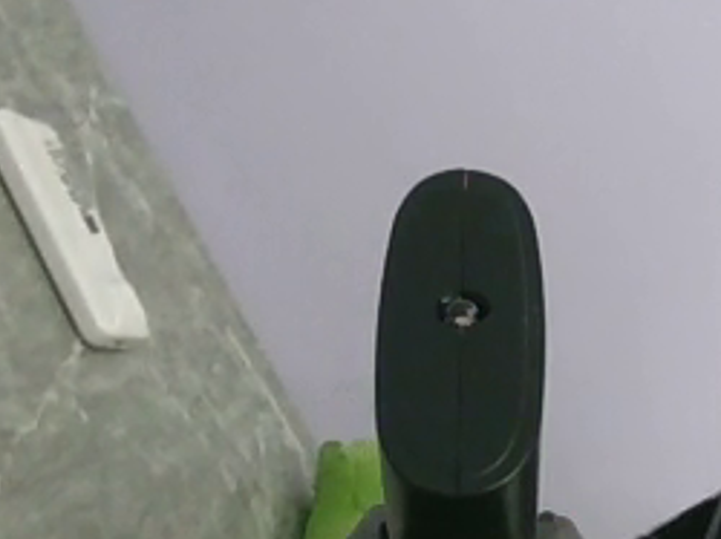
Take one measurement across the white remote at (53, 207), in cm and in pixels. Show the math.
True span ≈ 13.3 cm
Opposite edges: (5, 110), (122, 345)
Span in pixels = √((122 - 5)² + (345 - 110)²) = 263 px
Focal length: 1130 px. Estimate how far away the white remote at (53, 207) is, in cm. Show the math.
Distance = focal length × true span / span in pixels = 1130 × 13.3 / 263 = 57.1 cm
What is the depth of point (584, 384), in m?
0.803
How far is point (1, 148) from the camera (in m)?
0.562
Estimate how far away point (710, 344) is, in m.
0.790
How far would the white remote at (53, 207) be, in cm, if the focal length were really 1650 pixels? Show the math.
Distance = focal length × true span / span in pixels = 1650 × 13.3 / 263 = 83.4 cm
